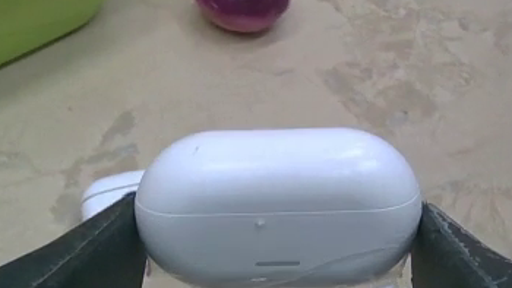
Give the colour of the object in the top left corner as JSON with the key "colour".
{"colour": "green"}
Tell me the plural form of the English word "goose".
The plural of "goose" is "geese".
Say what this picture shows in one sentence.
A glossy white rounded case is between dark gripper fingers, with another white item behind it and a green object and a purple one further back.
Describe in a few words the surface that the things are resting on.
A mottled beige surface
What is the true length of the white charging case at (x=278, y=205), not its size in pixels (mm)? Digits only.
64
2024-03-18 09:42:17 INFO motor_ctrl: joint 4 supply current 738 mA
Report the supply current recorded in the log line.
The recorded supply current is 738 mA.
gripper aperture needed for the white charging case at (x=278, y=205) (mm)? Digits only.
35
